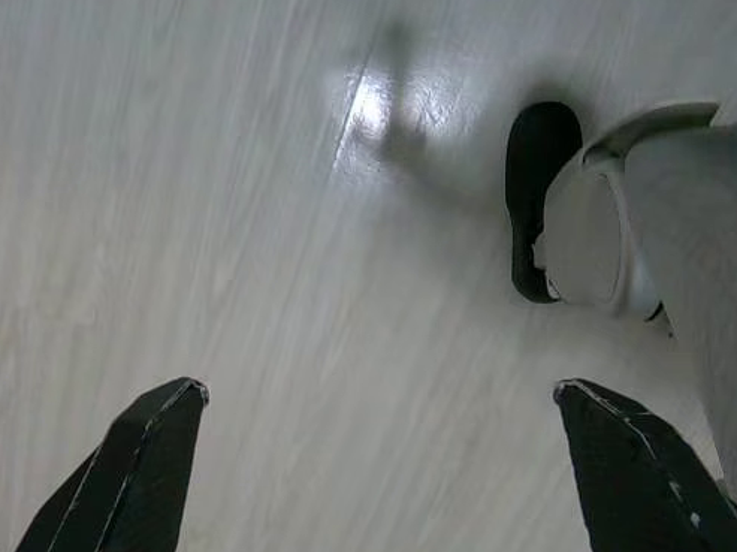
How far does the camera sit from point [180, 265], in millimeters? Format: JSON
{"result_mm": 621}
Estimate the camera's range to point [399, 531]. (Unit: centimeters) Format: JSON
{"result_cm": 71.3}
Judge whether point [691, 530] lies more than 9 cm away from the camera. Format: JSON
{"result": false}
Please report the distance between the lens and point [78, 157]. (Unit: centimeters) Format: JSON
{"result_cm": 59.2}
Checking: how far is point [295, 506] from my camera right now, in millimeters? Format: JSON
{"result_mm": 699}
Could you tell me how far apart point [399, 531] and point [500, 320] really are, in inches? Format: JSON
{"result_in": 11.3}
